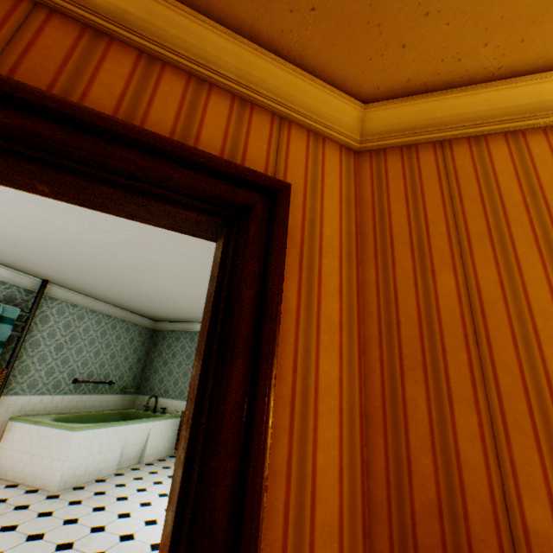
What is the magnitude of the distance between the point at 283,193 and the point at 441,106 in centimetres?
108

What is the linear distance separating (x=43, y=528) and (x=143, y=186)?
4.41 metres

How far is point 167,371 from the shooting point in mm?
7578

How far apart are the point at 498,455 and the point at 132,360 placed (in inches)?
319

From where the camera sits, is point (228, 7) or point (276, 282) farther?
point (228, 7)

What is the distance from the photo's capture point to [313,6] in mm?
1171

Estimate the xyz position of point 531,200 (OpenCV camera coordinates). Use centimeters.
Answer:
(113, -34, 122)

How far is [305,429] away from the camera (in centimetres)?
97

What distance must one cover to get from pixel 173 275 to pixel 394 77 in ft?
12.7

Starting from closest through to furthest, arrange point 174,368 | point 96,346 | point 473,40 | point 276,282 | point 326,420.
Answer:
point 276,282 < point 326,420 < point 473,40 < point 96,346 < point 174,368

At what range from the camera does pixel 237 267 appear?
0.94 metres

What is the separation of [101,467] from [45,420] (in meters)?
1.26

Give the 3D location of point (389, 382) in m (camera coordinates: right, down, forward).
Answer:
(0.45, 0.42, 1.10)

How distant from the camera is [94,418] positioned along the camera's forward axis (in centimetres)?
606

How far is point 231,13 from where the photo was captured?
122cm

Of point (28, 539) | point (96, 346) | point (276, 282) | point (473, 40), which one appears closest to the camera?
point (276, 282)

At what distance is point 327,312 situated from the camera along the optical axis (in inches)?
45.6

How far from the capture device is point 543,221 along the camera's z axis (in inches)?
46.4

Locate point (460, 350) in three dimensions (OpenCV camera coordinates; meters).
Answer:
(0.72, 0.29, 1.08)

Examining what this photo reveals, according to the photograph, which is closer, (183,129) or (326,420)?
(326,420)

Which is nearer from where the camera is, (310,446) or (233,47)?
(310,446)

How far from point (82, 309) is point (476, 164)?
23.5 ft

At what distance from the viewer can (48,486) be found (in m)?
4.12
